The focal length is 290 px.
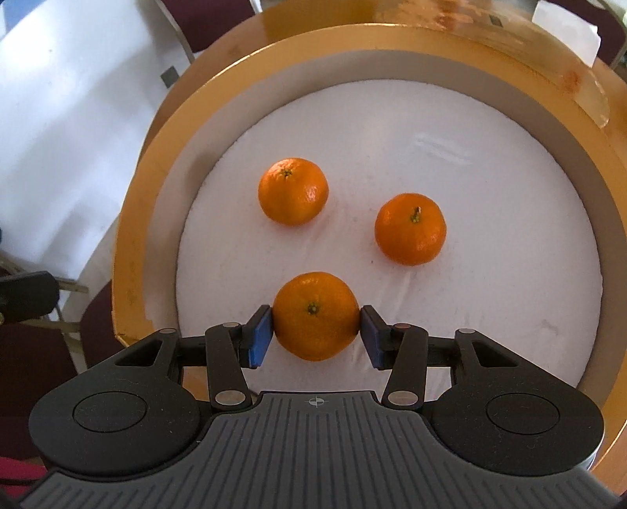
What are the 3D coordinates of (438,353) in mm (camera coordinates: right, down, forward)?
(39, 35, 88)

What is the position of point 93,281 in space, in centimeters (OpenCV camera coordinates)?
(-112.0, 16.2, 111.2)

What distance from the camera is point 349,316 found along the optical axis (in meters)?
0.134

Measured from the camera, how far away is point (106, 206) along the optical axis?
1.146m

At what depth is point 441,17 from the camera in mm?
285

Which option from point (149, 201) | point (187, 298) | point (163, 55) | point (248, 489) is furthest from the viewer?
point (163, 55)

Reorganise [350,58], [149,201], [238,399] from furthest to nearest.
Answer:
1. [350,58]
2. [149,201]
3. [238,399]

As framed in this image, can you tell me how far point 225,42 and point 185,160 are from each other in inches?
12.94

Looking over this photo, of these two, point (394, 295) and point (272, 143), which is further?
point (272, 143)

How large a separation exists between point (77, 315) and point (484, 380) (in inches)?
64.37

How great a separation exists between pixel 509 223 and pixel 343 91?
196 millimetres

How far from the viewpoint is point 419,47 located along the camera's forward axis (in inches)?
8.58

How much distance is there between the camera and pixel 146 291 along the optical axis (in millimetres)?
162

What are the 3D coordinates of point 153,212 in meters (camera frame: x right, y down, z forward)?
(-0.118, -0.026, 0.182)

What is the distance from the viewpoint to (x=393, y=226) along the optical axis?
0.547 ft

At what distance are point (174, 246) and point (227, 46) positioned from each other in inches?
14.30

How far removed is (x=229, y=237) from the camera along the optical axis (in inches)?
8.43

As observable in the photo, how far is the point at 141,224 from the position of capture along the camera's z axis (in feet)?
0.550

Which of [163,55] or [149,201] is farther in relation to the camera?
[163,55]

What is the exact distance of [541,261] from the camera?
0.588ft

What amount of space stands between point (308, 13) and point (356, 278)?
1.589 ft

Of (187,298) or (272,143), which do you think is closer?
(187,298)

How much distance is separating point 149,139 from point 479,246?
0.370 m
